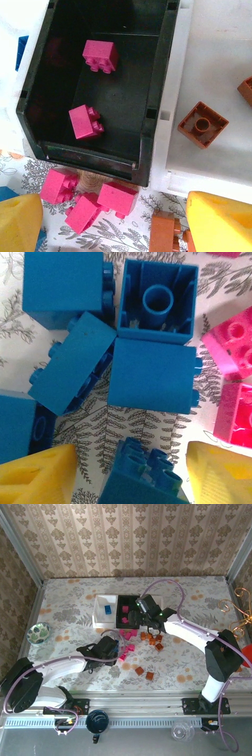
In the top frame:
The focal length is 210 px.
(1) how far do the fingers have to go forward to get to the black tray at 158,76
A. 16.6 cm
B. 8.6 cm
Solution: B.
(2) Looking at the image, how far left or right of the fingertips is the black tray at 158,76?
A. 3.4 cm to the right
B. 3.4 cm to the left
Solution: A.
